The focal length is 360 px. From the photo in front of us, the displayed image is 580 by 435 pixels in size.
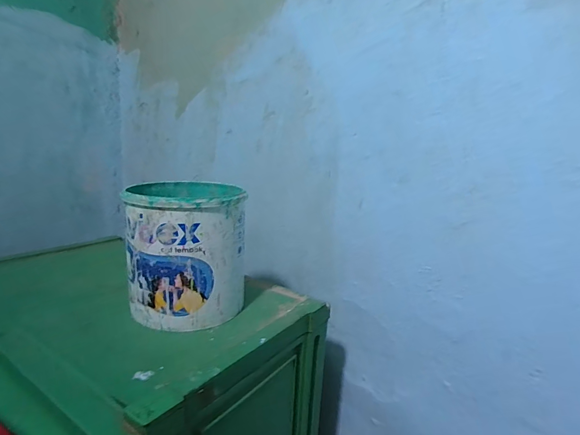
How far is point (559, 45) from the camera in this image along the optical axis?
0.482 m

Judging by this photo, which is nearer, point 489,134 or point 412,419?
point 489,134

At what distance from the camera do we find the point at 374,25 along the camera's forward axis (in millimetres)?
622

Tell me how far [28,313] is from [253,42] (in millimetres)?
697

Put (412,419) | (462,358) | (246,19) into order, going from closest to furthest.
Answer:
(462,358) → (412,419) → (246,19)

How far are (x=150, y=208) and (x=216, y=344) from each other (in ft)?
0.644

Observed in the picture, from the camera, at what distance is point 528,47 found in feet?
1.646

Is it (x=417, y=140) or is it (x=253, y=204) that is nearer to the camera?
(x=417, y=140)

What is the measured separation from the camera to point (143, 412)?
322 mm

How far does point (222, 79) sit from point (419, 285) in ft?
2.137

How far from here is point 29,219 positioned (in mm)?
943

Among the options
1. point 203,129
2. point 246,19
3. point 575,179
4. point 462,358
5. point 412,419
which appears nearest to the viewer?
point 575,179

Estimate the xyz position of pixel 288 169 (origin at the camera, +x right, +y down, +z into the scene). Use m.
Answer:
(-0.004, -0.102, 0.764)

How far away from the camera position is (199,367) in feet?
1.338

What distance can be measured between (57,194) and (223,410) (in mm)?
953

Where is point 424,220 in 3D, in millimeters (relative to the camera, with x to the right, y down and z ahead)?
(223, 5, 613)

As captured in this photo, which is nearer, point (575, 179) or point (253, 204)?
point (575, 179)

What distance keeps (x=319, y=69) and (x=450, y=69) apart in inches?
9.24

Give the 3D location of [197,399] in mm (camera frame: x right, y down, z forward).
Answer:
(-95, 187, 364)

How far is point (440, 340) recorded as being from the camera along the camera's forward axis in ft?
2.008

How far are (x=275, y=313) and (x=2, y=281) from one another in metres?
0.565

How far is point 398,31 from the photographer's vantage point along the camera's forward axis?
599mm

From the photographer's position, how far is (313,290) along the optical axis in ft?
2.485
